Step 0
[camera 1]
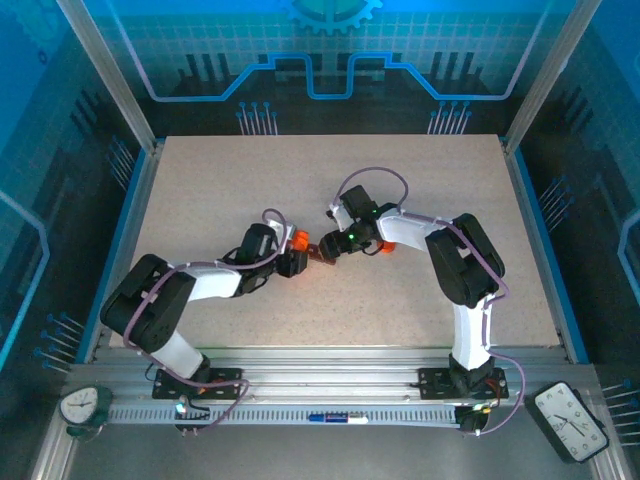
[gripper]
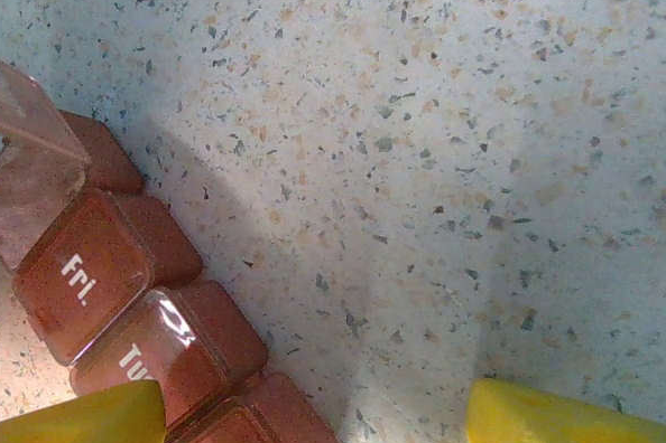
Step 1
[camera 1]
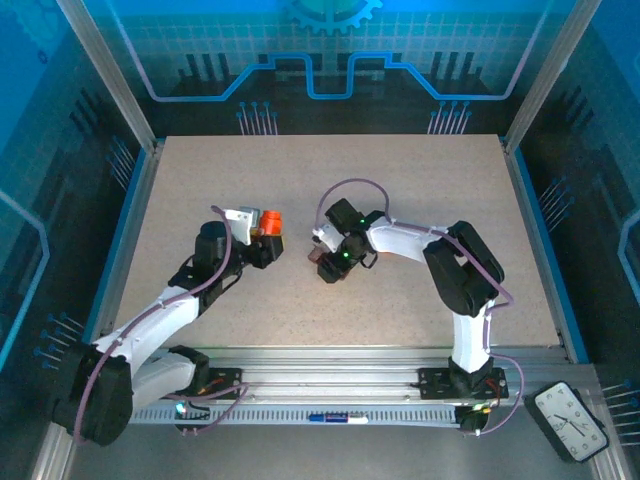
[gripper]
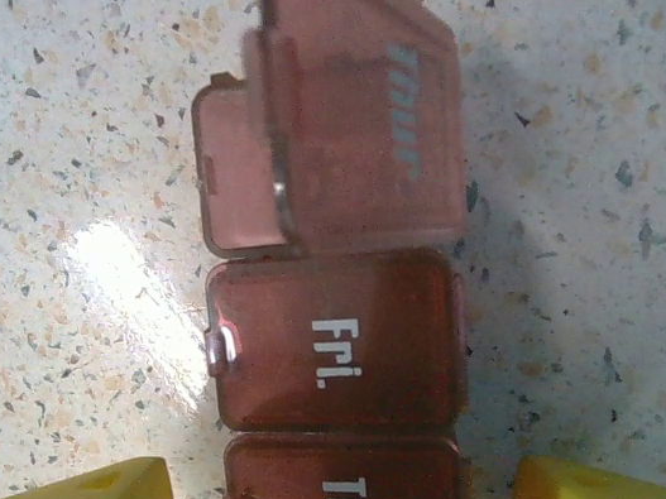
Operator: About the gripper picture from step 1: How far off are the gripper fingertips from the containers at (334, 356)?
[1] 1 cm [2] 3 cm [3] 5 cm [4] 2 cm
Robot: [2]
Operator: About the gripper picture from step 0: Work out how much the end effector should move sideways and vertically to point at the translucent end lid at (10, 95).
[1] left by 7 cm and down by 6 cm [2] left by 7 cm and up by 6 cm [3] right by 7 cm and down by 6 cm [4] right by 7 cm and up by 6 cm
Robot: [2]
